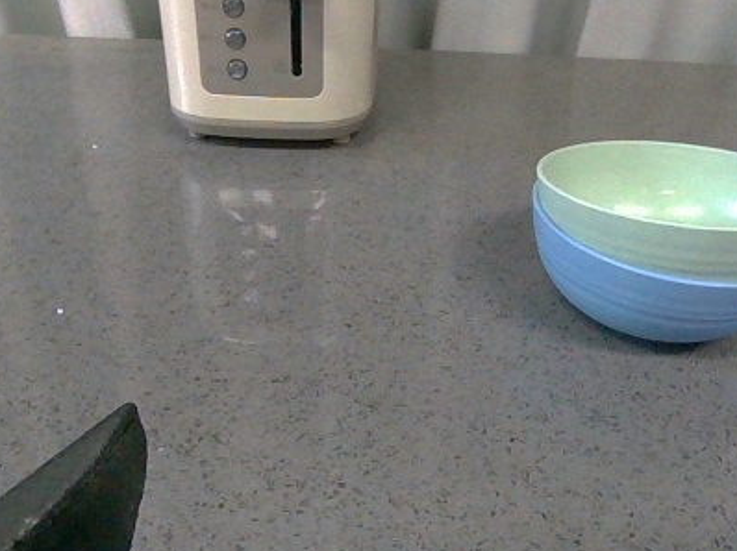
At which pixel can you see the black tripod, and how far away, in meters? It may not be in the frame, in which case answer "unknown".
unknown
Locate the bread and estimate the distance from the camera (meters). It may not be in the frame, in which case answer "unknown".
unknown
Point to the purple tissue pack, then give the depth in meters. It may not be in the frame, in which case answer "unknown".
unknown
